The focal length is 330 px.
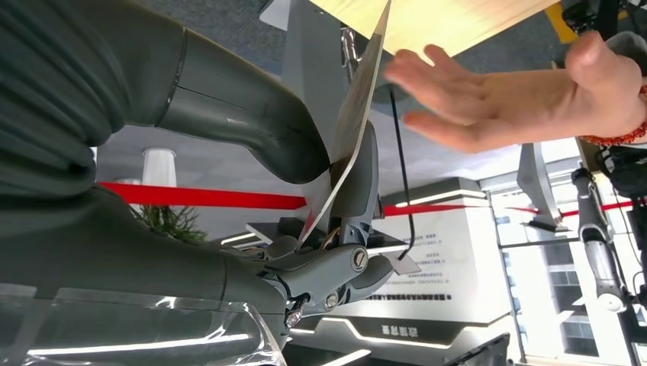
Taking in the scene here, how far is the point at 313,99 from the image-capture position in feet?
3.953

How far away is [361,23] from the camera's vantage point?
1.380 feet
